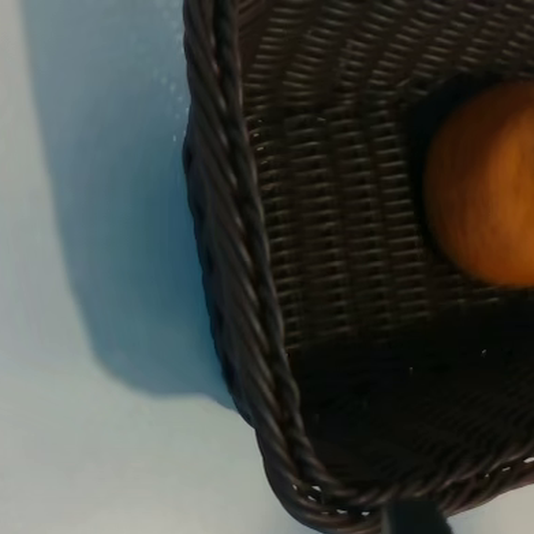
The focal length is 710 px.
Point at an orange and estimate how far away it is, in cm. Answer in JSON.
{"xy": [525, 183], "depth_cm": 18.9}
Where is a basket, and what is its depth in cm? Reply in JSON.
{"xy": [232, 301], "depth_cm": 15.3}
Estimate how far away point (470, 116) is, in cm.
19.8
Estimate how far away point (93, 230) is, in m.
0.186
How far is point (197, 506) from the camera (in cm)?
19.9
